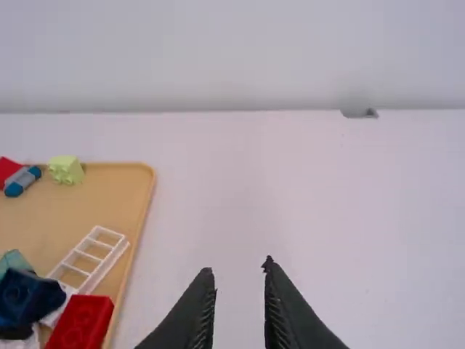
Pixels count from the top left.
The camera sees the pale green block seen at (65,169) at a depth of 14 inches.
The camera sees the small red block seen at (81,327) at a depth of 8 inches.
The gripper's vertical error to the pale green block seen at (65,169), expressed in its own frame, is 3 inches down.
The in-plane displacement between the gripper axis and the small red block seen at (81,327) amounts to 5 inches to the left and 5 inches down.
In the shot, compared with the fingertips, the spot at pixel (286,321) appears lower.
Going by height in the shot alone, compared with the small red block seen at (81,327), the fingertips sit higher.
